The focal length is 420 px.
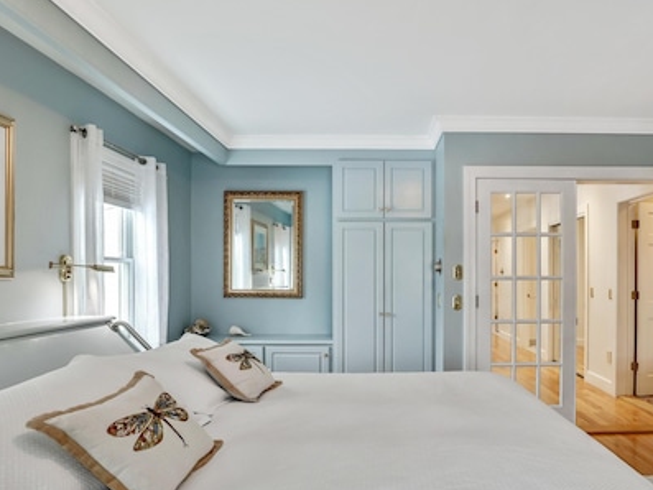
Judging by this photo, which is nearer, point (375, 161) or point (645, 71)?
point (645, 71)

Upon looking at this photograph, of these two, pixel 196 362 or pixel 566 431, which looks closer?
pixel 566 431

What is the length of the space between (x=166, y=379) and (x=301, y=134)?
2432mm

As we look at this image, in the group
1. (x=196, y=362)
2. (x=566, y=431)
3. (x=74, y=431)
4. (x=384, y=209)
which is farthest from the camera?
(x=384, y=209)

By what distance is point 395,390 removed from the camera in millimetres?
2032

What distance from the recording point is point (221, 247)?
4.04 meters

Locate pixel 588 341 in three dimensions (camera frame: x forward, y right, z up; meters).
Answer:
(4.42, 3.11, -1.14)

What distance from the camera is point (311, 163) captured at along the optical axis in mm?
3779

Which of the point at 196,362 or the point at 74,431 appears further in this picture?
the point at 196,362

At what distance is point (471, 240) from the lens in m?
3.06

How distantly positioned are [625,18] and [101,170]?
2.74 m

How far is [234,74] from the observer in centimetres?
264

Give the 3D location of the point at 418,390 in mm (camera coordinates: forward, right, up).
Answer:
(2011, 481, -740)

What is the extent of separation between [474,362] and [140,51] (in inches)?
113

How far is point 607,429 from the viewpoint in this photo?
117 inches

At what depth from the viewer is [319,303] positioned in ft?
13.0

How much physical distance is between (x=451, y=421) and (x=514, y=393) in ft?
1.72

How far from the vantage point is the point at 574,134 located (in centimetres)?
298

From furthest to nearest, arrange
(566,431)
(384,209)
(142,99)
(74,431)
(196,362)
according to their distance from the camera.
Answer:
(384,209) → (142,99) → (196,362) → (566,431) → (74,431)

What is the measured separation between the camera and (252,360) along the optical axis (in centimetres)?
214

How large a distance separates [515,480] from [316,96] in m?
2.50

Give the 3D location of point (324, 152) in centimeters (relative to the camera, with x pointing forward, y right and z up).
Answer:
(372, 3, 80)

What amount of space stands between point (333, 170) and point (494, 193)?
141 centimetres
